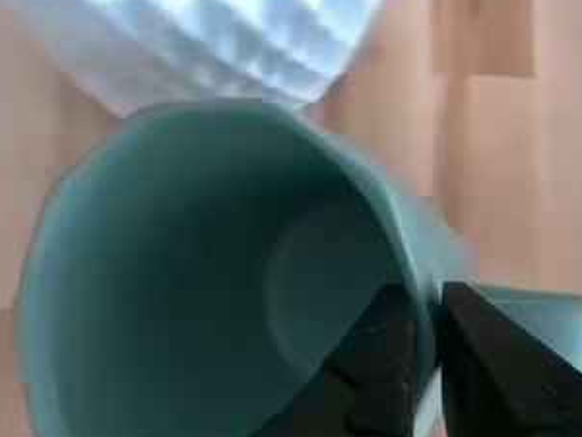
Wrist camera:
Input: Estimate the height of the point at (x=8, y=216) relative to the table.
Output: 0.000m
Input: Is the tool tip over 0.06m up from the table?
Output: yes
